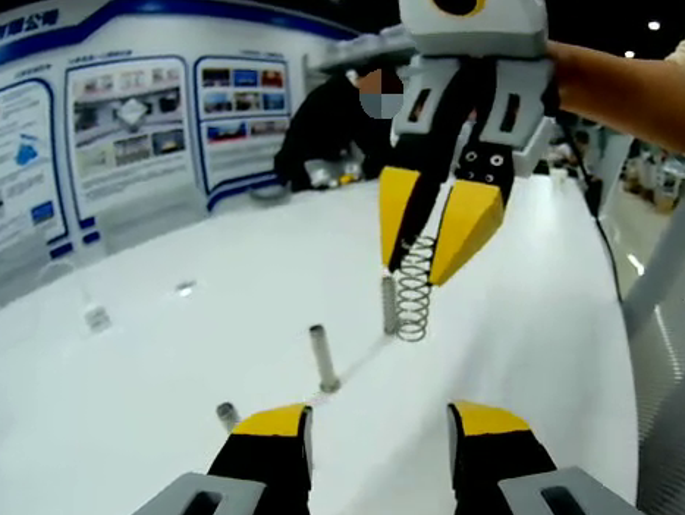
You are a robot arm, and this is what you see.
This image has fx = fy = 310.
The z-distance from the camera to the point at (266, 25) is 218 cm.
Comparing the point at (458, 464) with the point at (175, 37), the nearer to the camera is the point at (458, 464).
The point at (258, 134) sits 244 cm from the camera.
Of the point at (371, 270) and the point at (324, 34), nearest the camera position is the point at (371, 270).
In this image, the depth of the point at (487, 427) is roughly 8 cm.
The real-world distance between the point at (175, 37) and the point at (458, 464) is approximately 263 cm.
